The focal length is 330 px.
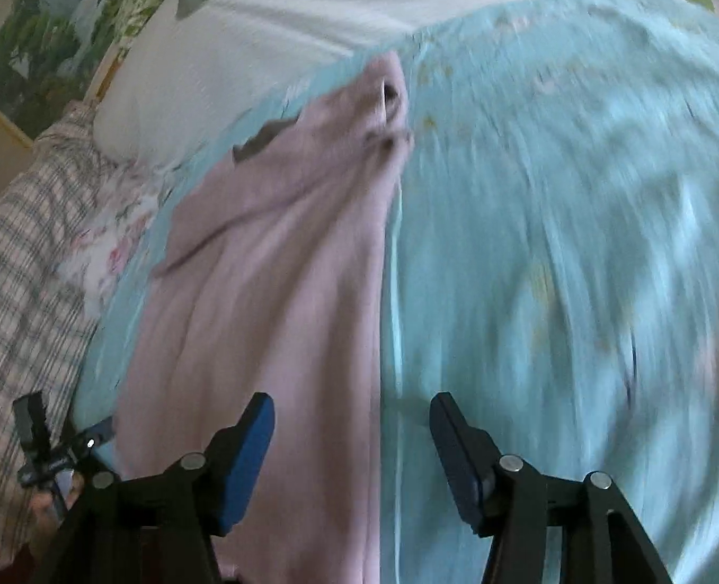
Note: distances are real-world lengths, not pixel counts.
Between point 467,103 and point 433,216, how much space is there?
0.454ft

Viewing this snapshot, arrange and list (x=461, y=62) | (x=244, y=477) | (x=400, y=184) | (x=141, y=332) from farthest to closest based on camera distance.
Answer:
(x=141, y=332) → (x=461, y=62) → (x=400, y=184) → (x=244, y=477)

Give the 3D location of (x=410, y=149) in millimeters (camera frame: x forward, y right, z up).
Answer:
(232, 40, 110)

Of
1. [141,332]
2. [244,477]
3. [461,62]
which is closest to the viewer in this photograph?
[244,477]

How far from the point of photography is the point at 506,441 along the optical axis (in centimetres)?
9.0

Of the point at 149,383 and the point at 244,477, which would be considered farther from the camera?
the point at 149,383

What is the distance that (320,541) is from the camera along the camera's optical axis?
0.322 feet

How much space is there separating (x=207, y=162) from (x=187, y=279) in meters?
0.35

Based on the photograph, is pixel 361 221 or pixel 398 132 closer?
pixel 361 221

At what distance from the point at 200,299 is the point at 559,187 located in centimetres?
31.9

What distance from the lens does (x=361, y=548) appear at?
91 mm

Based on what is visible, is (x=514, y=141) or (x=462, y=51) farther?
(x=462, y=51)

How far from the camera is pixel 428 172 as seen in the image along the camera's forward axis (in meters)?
0.20

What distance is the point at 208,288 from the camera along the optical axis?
309mm

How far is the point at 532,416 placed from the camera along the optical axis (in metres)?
0.09

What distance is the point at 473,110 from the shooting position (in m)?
0.21

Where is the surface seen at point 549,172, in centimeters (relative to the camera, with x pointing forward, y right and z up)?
(14.0, 9.9, 6.4)

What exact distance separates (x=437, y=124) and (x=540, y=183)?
0.13 m

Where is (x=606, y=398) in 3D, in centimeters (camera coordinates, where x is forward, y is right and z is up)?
(7.7, 7.9, -3.2)

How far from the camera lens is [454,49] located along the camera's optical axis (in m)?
0.28

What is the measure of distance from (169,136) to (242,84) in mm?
254

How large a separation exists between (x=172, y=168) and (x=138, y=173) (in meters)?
0.14

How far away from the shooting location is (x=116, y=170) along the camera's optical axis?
2.363 ft
